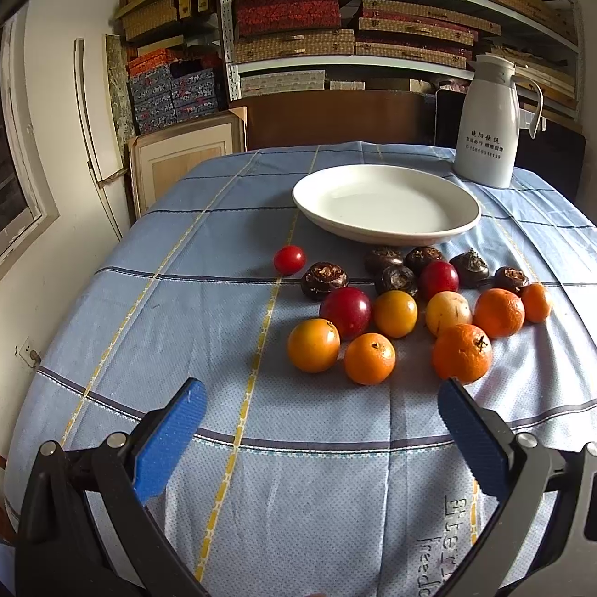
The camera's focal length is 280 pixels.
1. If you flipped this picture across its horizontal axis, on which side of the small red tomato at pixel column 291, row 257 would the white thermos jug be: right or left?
right
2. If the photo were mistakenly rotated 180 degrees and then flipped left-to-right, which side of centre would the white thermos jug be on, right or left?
right
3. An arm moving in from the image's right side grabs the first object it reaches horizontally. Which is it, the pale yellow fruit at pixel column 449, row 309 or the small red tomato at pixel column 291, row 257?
the pale yellow fruit
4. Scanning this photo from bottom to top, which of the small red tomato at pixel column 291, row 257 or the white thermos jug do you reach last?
the white thermos jug
